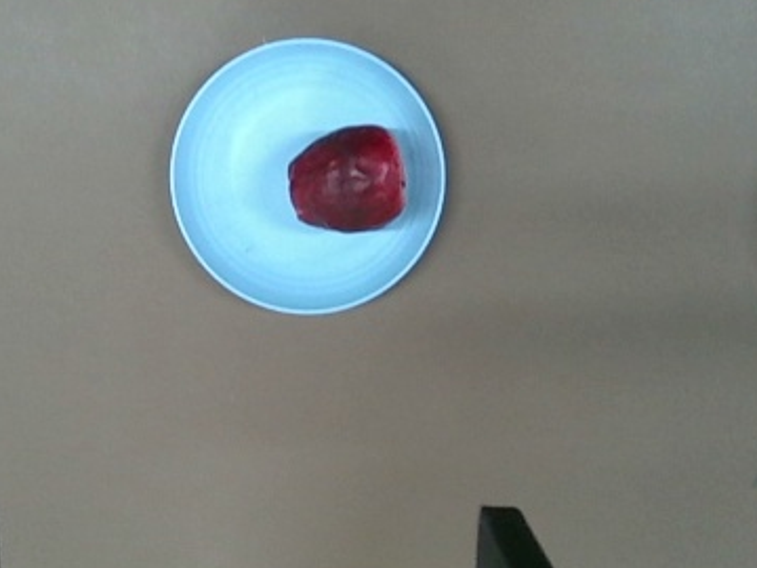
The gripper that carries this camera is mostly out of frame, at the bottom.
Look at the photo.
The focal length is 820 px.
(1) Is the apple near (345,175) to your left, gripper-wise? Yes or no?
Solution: no
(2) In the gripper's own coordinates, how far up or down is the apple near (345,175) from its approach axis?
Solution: up 7.6 cm
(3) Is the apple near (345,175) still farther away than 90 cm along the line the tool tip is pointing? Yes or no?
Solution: no
